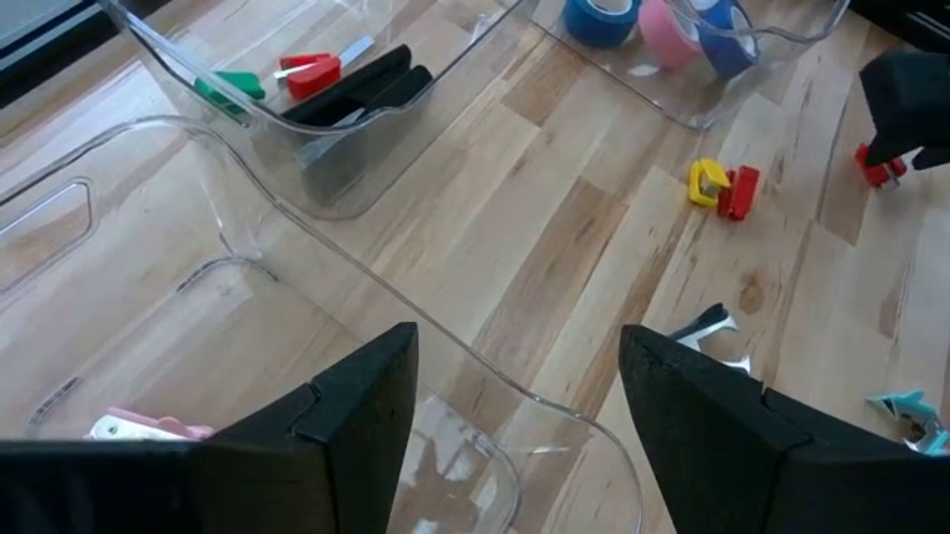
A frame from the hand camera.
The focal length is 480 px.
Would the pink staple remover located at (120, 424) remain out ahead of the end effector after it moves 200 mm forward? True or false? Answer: False.
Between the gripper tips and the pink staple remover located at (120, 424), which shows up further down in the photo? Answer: The pink staple remover located at (120, 424).
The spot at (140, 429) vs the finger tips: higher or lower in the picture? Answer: Lower.
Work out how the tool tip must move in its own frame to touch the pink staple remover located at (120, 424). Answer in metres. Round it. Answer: 0.19 m to the left, 0.10 m down and 0.10 m forward.
